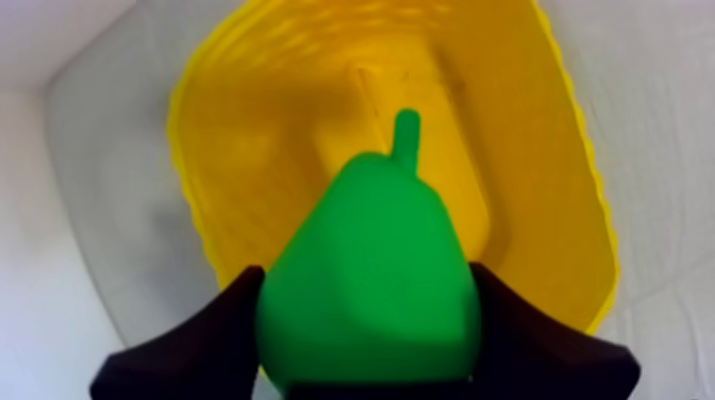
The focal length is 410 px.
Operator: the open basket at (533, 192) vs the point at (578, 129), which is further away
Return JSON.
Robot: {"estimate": "open basket at (533, 192)"}
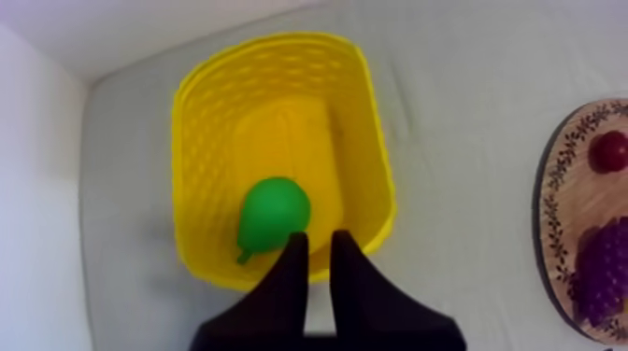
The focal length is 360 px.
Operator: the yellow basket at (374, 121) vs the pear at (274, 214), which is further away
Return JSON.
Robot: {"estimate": "pear"}
